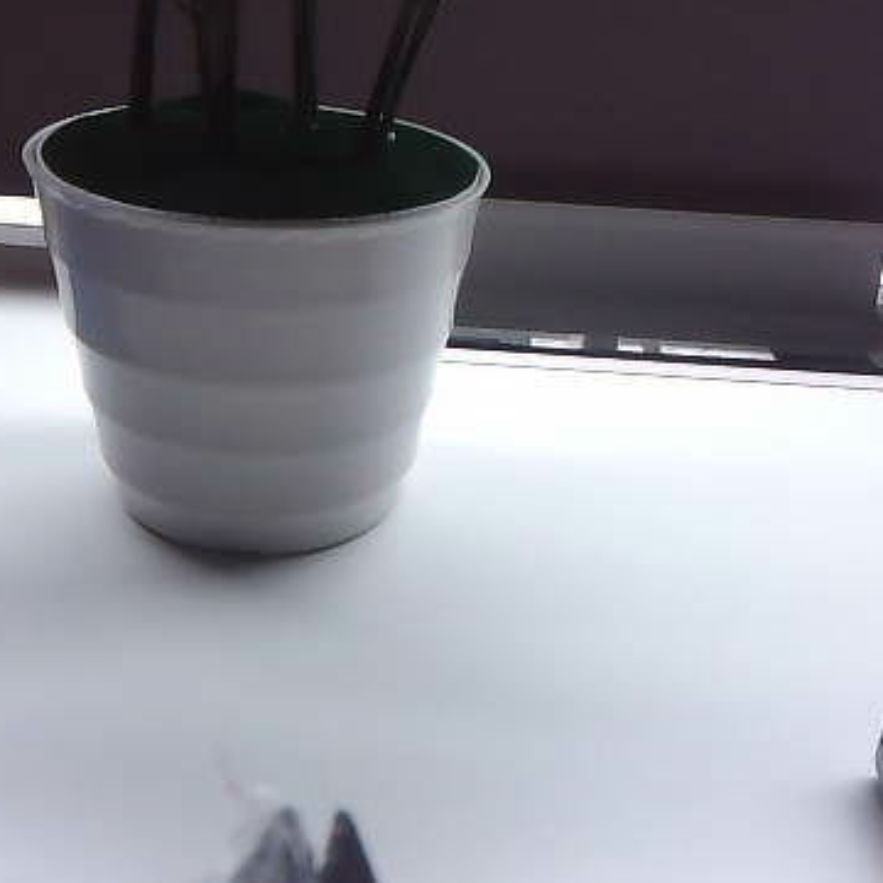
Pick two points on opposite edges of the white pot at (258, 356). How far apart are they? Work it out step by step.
Physical span ≈ 12.5 cm
Edges: (75, 335), (443, 343)
Span in pixels = √((443 − 75)² + (343 − 335)²) = 368 px
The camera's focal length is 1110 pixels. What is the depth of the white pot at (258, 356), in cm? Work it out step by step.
Distance = focal length × physical span ÷ span in pixels = 1110 × 12.5 ÷ 368 = 37.7 cm
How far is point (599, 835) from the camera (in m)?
0.295
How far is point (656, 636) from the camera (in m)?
0.373
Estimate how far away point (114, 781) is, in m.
0.300
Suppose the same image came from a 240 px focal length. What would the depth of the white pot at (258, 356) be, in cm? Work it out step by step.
Distance = focal length × physical span ÷ span in pixels = 240 × 12.5 ÷ 368 = 8.2 cm
